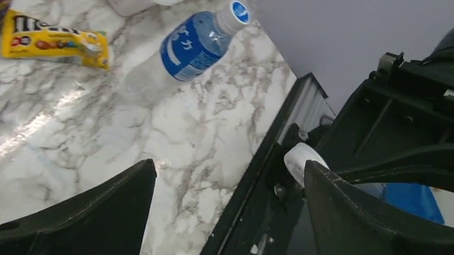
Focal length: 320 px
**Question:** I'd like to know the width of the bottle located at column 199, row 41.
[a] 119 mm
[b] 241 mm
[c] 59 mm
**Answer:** c

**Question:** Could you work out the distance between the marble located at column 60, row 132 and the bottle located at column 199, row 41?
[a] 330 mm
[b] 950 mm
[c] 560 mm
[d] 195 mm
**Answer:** d

